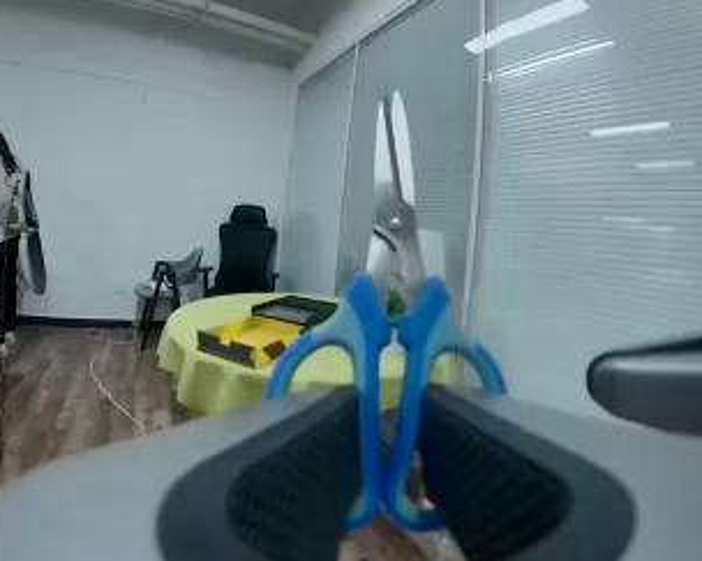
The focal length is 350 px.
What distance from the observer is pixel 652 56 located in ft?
2.125

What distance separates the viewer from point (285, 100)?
3.129m

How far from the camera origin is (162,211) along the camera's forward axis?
282.4 centimetres

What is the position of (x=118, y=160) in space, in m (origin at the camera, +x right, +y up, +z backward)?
(-1.998, 0.945, -2.562)

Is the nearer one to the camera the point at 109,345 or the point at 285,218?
the point at 109,345

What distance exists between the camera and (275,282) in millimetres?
3199

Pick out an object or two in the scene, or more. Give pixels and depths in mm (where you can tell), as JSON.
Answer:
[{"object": "scissors", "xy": [386, 338]}, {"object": "container", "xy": [262, 328], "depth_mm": 1117}]

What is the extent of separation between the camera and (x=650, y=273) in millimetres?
761

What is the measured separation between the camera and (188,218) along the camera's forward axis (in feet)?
9.640

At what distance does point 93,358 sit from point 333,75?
270.9 centimetres

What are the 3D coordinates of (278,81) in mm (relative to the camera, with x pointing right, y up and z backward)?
(-757, 1949, -3066)

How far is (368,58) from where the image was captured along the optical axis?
6.316 ft

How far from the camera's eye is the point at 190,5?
6.888ft

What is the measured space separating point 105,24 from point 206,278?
2.463 m

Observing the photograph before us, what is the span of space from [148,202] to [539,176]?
2960 mm

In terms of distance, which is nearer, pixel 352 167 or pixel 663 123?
pixel 663 123

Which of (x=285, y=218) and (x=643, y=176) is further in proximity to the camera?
(x=285, y=218)

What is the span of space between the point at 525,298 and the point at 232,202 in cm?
272.2
